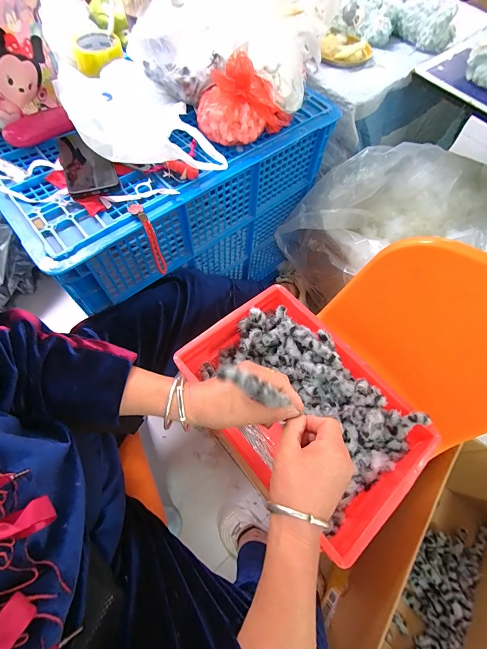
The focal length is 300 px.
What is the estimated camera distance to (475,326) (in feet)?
1.38

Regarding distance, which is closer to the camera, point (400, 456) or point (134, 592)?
point (134, 592)

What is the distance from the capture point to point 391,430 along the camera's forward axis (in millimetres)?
479

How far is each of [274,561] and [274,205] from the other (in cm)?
67.1

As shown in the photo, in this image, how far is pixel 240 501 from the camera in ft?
2.49

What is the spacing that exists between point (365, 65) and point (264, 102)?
35.1cm

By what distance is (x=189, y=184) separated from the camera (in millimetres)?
509

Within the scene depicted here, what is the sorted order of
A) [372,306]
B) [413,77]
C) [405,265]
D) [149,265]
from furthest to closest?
[413,77] → [149,265] → [372,306] → [405,265]

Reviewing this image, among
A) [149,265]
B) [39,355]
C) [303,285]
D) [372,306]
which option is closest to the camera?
[39,355]

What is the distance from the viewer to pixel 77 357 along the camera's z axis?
337mm

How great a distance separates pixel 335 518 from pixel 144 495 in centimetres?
32.6

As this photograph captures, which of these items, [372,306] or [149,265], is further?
[149,265]

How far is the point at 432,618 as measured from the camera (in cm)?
65.6

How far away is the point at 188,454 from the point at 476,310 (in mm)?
697

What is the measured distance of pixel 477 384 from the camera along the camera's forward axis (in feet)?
1.43

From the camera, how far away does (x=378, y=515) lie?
0.40m

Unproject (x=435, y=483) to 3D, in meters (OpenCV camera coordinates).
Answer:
(0.348, 0.289, 0.555)

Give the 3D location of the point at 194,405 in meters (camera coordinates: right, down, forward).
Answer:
(-0.056, 0.092, 0.340)

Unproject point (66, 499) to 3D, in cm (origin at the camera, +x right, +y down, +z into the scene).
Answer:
(-16.6, 16.4, 27.9)

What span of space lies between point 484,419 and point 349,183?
53.2 cm

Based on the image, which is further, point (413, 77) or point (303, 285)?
point (303, 285)

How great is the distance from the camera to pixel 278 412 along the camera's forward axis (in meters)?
0.34

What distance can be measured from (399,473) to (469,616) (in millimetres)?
508
